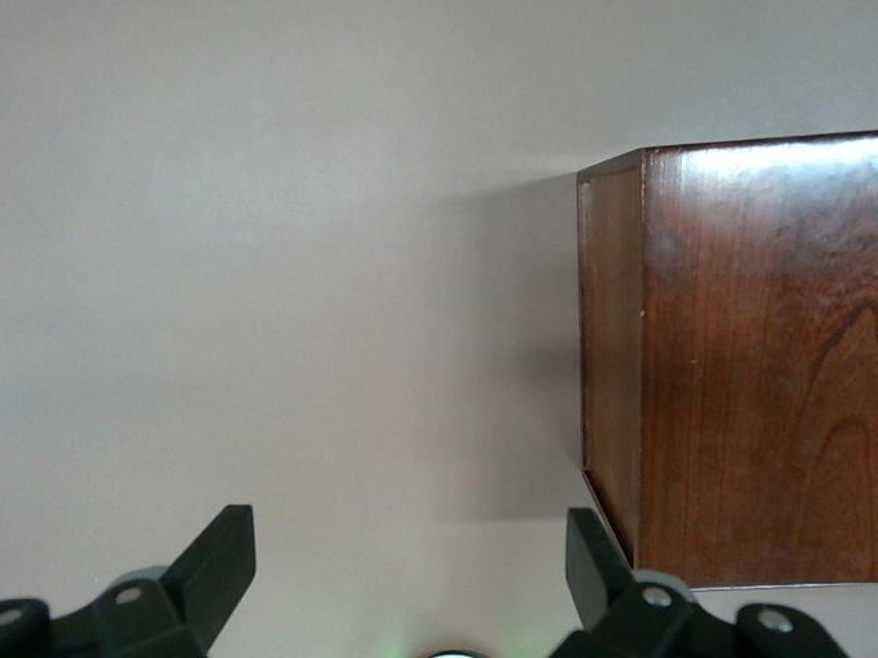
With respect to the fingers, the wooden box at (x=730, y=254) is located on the right.
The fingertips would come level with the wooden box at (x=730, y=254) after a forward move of 21 cm.
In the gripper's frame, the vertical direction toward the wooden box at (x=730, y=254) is up.
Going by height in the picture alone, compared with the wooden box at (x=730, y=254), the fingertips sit lower.
